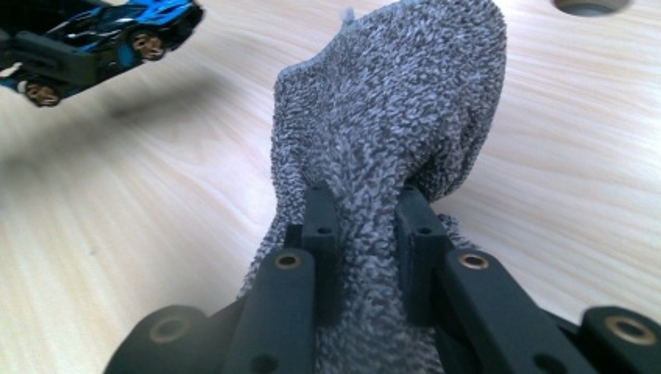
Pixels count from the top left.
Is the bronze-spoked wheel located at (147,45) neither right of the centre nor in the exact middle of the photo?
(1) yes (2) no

(1)

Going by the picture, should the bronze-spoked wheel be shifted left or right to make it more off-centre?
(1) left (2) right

(1)

